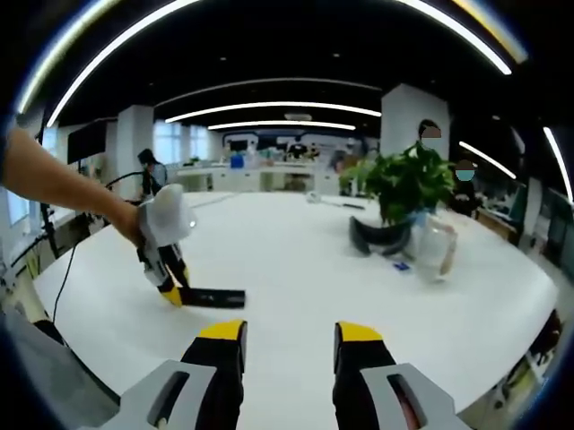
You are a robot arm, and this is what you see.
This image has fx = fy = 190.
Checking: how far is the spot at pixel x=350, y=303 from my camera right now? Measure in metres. 0.311 meters
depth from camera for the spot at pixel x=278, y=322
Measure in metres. 0.272 meters
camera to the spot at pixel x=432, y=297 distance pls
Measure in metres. 0.296 meters
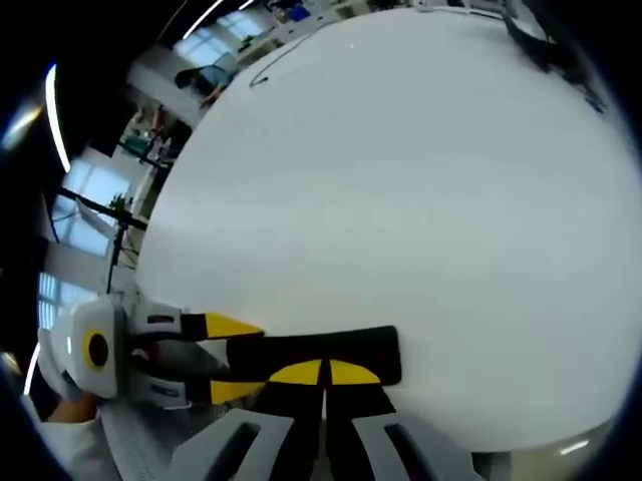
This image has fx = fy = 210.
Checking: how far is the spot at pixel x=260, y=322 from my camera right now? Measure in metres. 0.180 meters
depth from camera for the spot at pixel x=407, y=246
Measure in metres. 0.136 meters
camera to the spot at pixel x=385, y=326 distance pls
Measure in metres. 0.115 meters
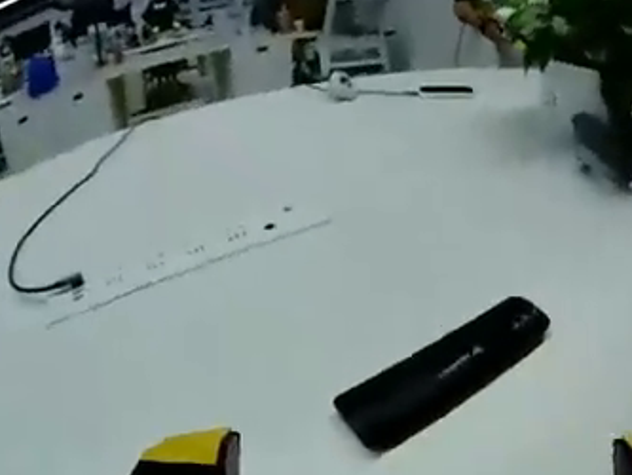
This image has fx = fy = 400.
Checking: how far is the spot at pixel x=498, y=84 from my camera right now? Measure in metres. 0.846 meters
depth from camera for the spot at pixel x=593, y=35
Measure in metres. 0.398 meters
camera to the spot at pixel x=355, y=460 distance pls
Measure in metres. 0.189 meters
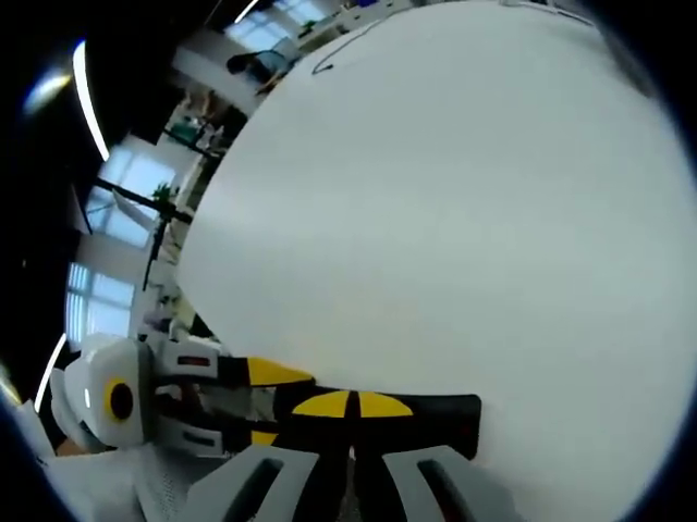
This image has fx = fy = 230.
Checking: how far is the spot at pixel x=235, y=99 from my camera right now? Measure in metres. 1.733 meters
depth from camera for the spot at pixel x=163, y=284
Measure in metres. 2.265 meters
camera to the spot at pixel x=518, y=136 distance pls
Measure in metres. 0.114 meters
